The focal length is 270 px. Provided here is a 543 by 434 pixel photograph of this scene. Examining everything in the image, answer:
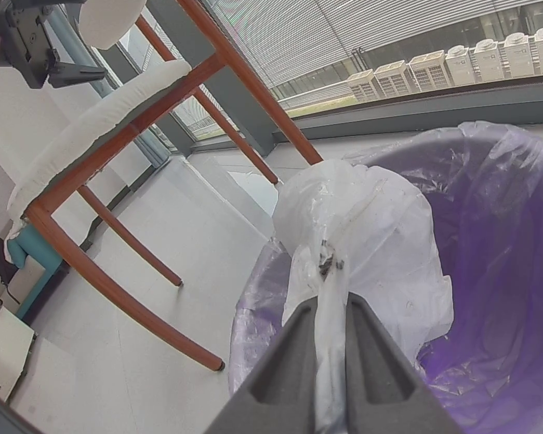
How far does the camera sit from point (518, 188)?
109mm

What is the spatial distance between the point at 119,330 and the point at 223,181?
702mm

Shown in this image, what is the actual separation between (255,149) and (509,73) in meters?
0.91

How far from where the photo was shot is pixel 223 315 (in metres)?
0.59

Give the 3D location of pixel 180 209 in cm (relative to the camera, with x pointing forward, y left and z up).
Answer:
(132.8, 44.1, 2.8)

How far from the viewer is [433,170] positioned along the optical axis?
0.16 m

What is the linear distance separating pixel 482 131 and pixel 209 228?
2.934 feet

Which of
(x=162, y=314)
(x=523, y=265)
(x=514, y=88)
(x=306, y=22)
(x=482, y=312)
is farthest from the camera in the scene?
(x=162, y=314)

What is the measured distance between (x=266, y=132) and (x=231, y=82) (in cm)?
23.4

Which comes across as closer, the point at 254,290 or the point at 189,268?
the point at 254,290

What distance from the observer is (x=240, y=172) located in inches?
44.98

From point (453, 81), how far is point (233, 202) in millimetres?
784

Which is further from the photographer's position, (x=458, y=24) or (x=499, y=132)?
(x=458, y=24)

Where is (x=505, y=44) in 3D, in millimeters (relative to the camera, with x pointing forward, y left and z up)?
(310, -427, 310)

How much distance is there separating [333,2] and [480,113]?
1.411 ft

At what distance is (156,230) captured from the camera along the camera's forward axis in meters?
1.35

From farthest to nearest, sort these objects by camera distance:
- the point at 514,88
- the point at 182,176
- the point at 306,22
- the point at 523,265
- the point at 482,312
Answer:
the point at 182,176
the point at 306,22
the point at 514,88
the point at 482,312
the point at 523,265

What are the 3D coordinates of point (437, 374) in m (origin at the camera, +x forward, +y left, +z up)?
(0.195, -0.133, -0.145)

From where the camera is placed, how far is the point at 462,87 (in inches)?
17.76

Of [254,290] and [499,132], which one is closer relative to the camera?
[499,132]

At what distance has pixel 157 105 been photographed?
44.5 centimetres

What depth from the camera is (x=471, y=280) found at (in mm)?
159

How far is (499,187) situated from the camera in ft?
0.40
